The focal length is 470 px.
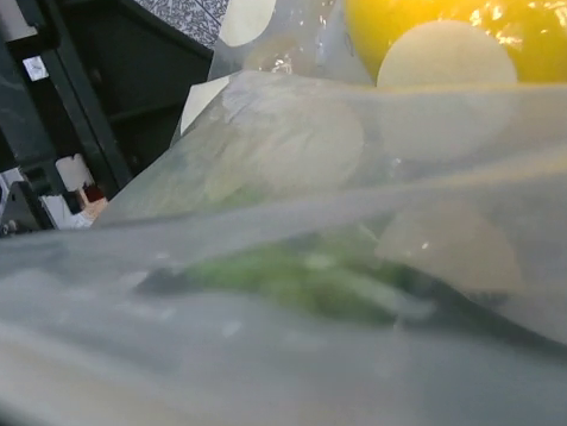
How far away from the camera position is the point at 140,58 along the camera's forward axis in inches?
6.19

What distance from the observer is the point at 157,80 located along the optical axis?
6.27 inches

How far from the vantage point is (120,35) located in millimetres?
155

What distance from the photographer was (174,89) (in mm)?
162

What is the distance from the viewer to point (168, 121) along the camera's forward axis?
16.1cm

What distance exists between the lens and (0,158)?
5.83 inches

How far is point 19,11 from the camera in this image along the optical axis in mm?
131

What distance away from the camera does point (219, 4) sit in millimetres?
227

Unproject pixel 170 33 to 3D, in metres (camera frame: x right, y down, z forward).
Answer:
(-0.038, -0.061, 0.160)

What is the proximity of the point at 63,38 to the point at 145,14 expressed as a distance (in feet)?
0.095

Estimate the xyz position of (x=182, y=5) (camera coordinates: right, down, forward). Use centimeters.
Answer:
(-5.3, -10.8, 24.5)

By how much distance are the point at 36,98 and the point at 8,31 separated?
0.061 ft

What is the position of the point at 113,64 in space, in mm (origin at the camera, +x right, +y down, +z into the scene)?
(-55, -48, 153)

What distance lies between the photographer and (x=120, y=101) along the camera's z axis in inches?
6.04
